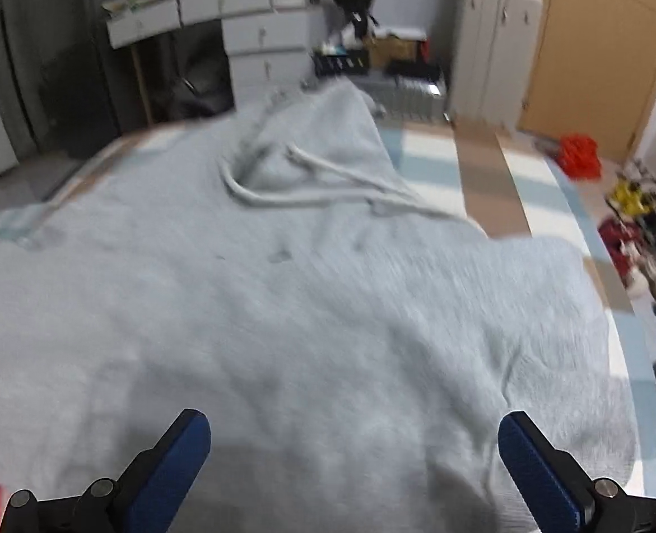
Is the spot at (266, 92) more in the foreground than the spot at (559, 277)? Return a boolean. False
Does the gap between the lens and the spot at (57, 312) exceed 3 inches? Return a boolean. True
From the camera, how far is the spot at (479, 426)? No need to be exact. Approximately 5 inches.
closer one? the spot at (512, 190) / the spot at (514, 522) The spot at (514, 522).
